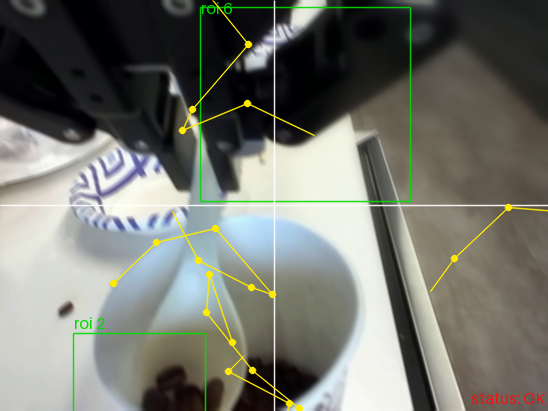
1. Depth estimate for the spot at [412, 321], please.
13.4 in
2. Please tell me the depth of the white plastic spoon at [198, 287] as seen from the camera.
6.5 in
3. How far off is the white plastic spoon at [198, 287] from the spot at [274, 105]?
3.3 in
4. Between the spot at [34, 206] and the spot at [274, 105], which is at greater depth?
the spot at [34, 206]
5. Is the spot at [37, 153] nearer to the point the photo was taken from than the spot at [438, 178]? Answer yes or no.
yes
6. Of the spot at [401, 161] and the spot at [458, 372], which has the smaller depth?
the spot at [458, 372]
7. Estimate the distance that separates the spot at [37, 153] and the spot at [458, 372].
45.9 in
